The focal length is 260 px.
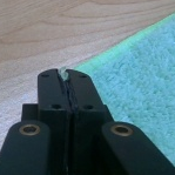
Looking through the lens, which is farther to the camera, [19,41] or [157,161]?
[19,41]

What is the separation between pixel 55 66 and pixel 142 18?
68mm

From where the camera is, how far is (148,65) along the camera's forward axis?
0.490ft

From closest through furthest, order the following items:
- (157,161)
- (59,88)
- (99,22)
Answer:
(157,161)
(59,88)
(99,22)

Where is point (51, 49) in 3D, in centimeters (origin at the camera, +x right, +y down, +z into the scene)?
(-2.0, -2.0, 13.3)

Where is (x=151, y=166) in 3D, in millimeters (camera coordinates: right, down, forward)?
(15, 19, 64)

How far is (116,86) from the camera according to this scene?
13.7 cm

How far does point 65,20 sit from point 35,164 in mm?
101

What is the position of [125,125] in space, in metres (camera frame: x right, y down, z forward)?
(0.011, 0.012, 0.081)

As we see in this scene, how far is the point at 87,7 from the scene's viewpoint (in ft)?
0.507

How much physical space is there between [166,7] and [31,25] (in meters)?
0.091

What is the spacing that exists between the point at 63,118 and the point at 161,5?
0.124 metres

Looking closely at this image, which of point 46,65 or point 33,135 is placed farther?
point 46,65

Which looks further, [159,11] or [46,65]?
[159,11]

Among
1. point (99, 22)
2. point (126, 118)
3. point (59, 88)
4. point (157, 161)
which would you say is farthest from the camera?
point (99, 22)

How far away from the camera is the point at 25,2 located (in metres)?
0.142

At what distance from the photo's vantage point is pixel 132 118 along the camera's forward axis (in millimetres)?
124

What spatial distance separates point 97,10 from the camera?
15.6 centimetres

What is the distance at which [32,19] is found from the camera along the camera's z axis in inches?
5.45

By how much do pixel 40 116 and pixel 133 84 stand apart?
0.234 ft

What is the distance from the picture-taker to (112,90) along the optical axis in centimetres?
13.4

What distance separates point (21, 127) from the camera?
7.6 centimetres

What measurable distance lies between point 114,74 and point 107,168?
0.231 feet
